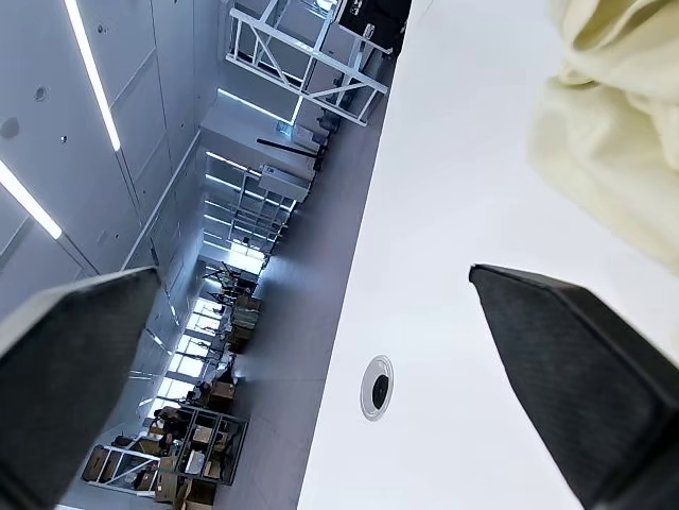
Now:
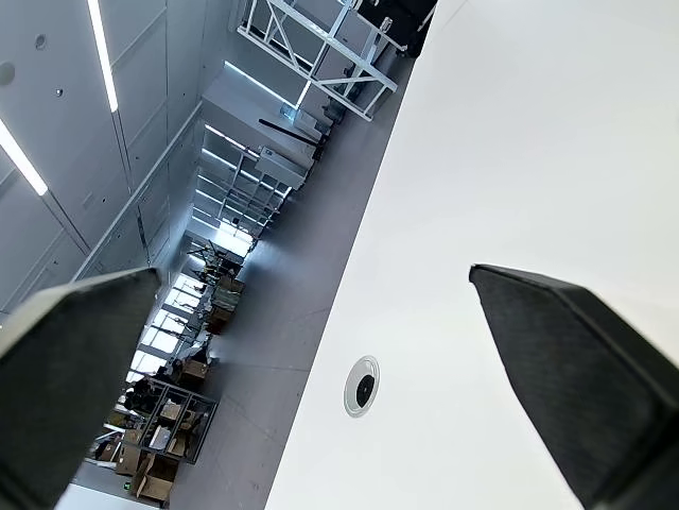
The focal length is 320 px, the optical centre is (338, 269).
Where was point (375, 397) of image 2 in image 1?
[390, 398]
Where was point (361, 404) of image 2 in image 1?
[377, 406]
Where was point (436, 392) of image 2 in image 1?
[445, 384]
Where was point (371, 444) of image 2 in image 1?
[389, 444]
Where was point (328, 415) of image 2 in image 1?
[347, 421]
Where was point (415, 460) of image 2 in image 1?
[431, 455]
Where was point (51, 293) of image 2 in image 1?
on the gripper
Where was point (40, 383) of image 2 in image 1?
on the gripper
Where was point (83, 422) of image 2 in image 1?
on the gripper
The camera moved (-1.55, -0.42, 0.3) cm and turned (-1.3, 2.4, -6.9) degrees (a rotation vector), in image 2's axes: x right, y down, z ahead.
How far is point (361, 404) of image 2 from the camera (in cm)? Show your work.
Match in image 1: (377, 406)
Lens distortion: small
Corrected for the turn = (377, 406) rotated by (1.3, -2.4, 6.9) degrees = (347, 400)
Disparity in x = 347 - 361 = -14 px
Pixels from centre = 347 - 338 = 9 px
Depth = (focal length · move right - pixels from centre · move ahead) / disparity = (320 · (-1.55) - 9 · 0.3) / (-14) = (-496 - 2.7) / (-14) = -498.7 / (-14) = 35.6 cm
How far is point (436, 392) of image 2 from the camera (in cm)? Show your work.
Match in image 1: (445, 384)
Lens distortion: small
Corrected for the turn = (445, 384) rotated by (1.3, -2.4, 6.9) degrees = (416, 386)
Disparity in x = 416 - 436 = -20 px
Pixels from centre = 416 - 338 = 78 px
Depth = (focal length · move right - pixels from centre · move ahead) / disparity = (320 · (-1.55) - 78 · 0.3) / (-20) = (-496 - 23.4) / (-20) = -519.4 / (-20) = 26.0 cm
